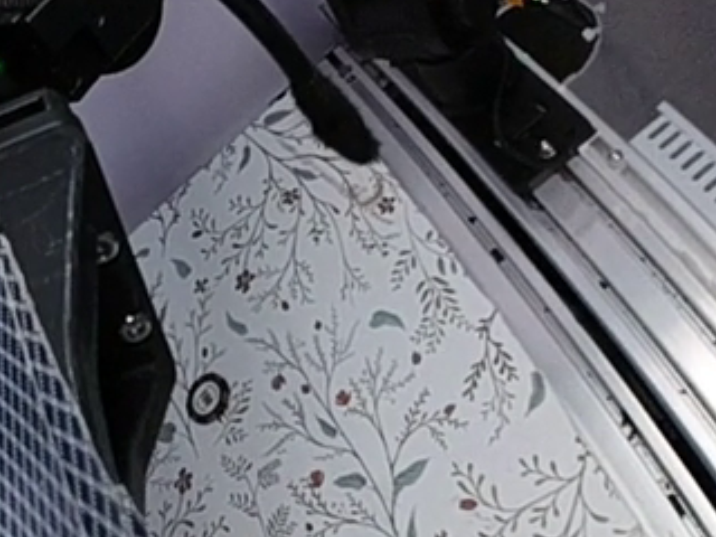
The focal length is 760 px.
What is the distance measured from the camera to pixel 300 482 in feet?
1.608

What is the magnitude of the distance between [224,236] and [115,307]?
1.604ft

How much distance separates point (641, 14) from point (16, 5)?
44.9cm

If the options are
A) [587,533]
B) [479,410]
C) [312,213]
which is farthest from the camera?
[312,213]

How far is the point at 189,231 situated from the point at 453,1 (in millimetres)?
327

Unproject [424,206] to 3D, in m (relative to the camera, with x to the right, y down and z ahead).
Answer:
(0.047, -0.044, 0.540)

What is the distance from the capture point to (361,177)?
581 millimetres

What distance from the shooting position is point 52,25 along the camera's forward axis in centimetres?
21.1

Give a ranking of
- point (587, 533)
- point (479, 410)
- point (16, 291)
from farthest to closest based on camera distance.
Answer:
point (479, 410) → point (587, 533) → point (16, 291)

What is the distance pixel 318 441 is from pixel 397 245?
0.147m

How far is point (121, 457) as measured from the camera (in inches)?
5.34

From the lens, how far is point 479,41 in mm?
469

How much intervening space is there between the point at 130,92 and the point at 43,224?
0.584 metres

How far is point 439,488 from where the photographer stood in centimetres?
44.1

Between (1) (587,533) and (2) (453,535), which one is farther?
(2) (453,535)

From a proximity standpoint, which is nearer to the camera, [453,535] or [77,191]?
[77,191]

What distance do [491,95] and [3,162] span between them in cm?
43.6

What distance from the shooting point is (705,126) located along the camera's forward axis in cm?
45.2

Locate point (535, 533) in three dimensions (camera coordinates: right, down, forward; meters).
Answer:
(0.102, 0.145, 0.401)

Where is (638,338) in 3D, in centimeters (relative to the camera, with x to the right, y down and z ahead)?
(16.3, 3.8, 42.1)

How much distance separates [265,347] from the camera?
0.555m

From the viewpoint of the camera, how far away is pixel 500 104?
52.7cm

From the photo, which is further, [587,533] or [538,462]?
[538,462]
